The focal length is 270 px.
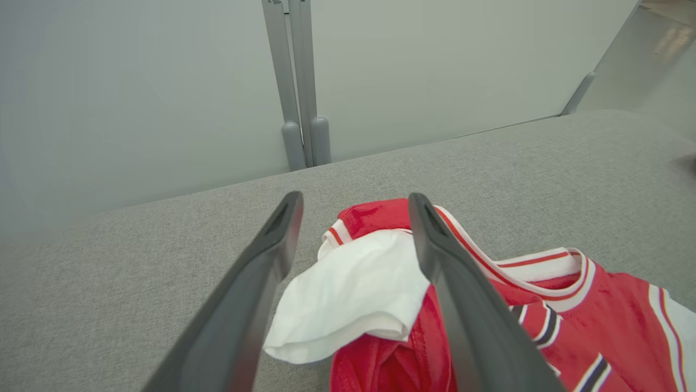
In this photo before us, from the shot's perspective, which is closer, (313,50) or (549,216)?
(549,216)

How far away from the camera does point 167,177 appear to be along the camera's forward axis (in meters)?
0.58

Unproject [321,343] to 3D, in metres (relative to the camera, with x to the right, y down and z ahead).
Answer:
(-0.013, 0.078, 0.131)

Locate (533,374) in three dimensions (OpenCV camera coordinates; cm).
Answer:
(3.6, 3.7, 4.9)

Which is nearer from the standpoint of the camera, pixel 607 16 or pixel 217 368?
pixel 217 368

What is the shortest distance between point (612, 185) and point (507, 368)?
379mm

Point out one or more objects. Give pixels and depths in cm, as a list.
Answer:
- metal post (306, 81): 53.9 cm

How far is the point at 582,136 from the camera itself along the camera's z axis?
1.257ft

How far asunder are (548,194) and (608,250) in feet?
0.25

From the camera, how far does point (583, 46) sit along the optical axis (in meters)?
0.75

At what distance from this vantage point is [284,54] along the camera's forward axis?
0.49 metres

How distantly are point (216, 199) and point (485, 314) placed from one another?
28.3cm

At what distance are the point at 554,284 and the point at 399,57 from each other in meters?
0.52

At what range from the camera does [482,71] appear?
68.1 cm

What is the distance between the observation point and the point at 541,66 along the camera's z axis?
74.8 centimetres

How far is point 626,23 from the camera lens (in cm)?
73.6

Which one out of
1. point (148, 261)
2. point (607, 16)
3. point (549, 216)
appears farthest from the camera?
point (607, 16)

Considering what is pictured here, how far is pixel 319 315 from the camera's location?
141 millimetres
